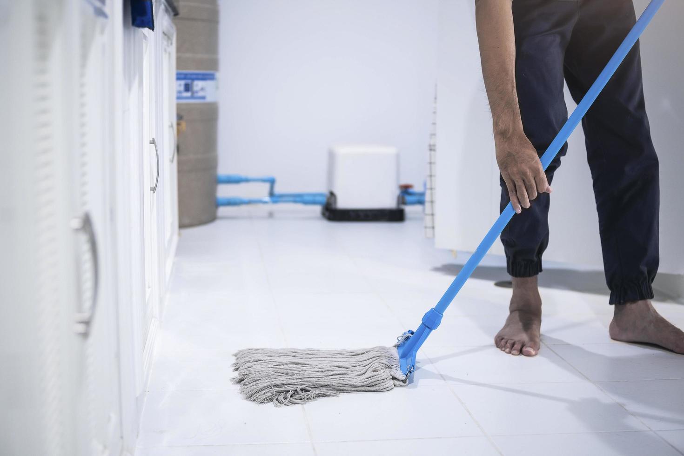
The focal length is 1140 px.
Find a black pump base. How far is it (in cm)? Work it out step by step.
Location: (362, 215)
Endpoints: (321, 213), (404, 216)
Apparent size = √((404 − 321)² + (216 − 213)²) = 83 px
Actual size ≈ 31.8 cm
Depth = focal length × actual size ÷ apparent size = 1140 × 31.8 ÷ 83 = 436.8 cm
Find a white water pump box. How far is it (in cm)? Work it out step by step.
Location: (364, 176)
Endpoints: (327, 166), (398, 186)
Apparent size = √((398 − 327)² + (186 − 166)²) = 74 px
Actual size ≈ 27.6 cm
Depth = focal length × actual size ÷ apparent size = 1140 × 27.6 ÷ 74 = 425.2 cm
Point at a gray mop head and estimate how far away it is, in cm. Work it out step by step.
Location: (314, 372)
Endpoints: (232, 379), (399, 368)
Apparent size = √((399 − 232)² + (379 − 368)²) = 167 px
Actual size ≈ 37.0 cm
Depth = focal length × actual size ÷ apparent size = 1140 × 37.0 ÷ 167 = 252.6 cm
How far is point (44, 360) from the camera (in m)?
1.917
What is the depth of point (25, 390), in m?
1.904
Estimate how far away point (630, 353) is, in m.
2.714
